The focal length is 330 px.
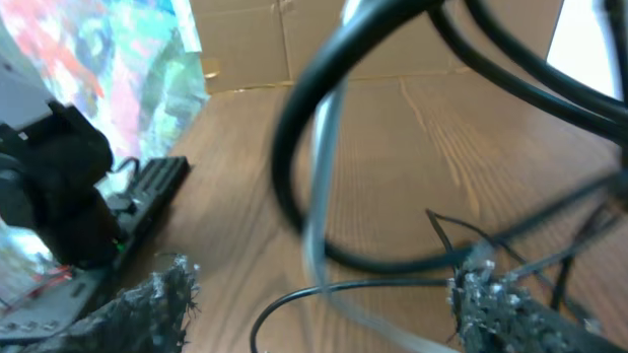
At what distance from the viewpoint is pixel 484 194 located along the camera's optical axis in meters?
0.401

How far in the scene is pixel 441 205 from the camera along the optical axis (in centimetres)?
39.1

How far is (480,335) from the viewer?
8.3 centimetres

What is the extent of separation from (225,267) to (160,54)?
65.5cm

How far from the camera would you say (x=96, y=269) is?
12.61 inches

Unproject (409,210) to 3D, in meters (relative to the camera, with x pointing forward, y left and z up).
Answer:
(0.390, -0.113, -0.040)

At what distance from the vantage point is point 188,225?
15.92 inches

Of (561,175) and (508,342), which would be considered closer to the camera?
(508,342)

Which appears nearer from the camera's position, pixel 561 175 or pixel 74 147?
pixel 74 147

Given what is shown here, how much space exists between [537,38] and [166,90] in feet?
2.921

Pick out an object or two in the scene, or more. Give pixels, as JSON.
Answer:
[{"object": "blurred white cable", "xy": [321, 198]}]

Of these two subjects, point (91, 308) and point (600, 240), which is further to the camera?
point (600, 240)

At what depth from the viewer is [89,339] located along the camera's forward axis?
0.212ft

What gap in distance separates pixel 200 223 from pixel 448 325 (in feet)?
0.961

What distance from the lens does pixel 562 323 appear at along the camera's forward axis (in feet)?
0.215

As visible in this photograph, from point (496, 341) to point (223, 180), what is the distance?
0.445 m

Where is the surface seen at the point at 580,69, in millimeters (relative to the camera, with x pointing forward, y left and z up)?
(663, -542, 217)

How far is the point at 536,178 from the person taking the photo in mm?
418
